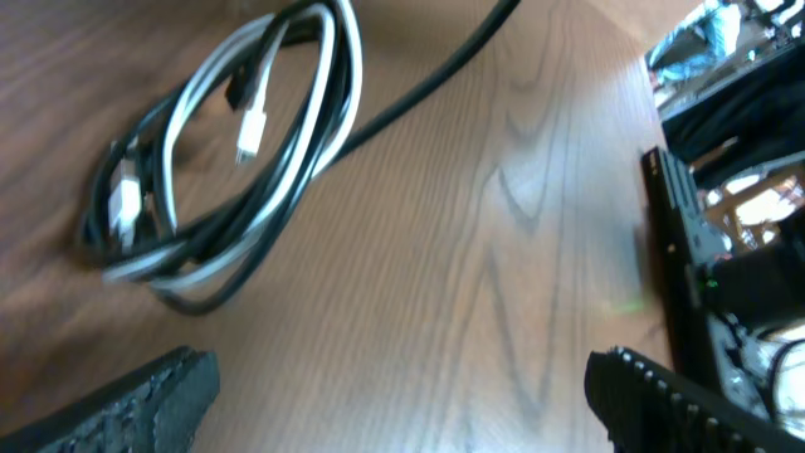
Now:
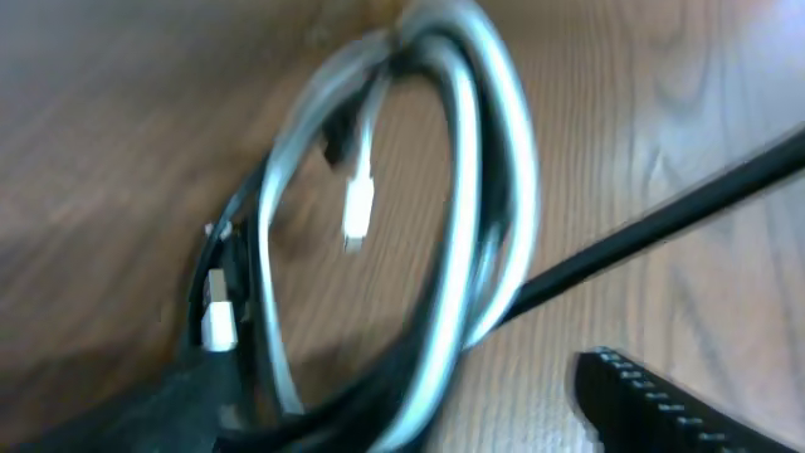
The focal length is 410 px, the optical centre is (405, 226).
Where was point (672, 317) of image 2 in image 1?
[479, 280]
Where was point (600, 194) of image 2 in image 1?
[448, 186]
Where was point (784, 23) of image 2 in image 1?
[605, 95]
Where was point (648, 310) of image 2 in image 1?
[464, 272]
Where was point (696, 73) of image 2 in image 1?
[538, 115]
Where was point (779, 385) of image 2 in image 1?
[537, 332]
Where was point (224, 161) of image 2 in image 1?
[137, 94]
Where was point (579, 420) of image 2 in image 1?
[399, 336]
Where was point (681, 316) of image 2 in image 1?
[486, 280]
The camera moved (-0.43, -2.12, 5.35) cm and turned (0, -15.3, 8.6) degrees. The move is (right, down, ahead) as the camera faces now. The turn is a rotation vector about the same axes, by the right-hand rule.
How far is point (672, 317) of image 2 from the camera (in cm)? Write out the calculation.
Match in image 1: (479, 280)
Lens distortion: small
Without the rotation = (479, 280) rotated by (0, 15.3, -8.6) degrees = (609, 264)
Disparity in x = 609 - 672 = -63 px
Pixels from centre = 609 - 405 = 204 px
Depth = (focal length * move right - pixels from centre * move ahead) / disparity = (410 * (-0.43) - 204 * 5.35) / (-63) = (-176.3 - 1091.4) / (-63) = -1267.7 / (-63) = 20.1 cm
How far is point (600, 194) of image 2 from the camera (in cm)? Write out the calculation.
Match in image 1: (448, 186)
Lens distortion: small
Without the rotation = (448, 186) rotated by (0, 15.3, -8.6) degrees = (557, 168)
Disparity in x = 557 - 600 = -43 px
Pixels from centre = 557 - 405 = 152 px
Depth = (focal length * move right - pixels from centre * move ahead) / disparity = (410 * (-0.43) - 152 * 5.35) / (-43) = (-176.3 - 813.2) / (-43) = -989.5 / (-43) = 23.0 cm
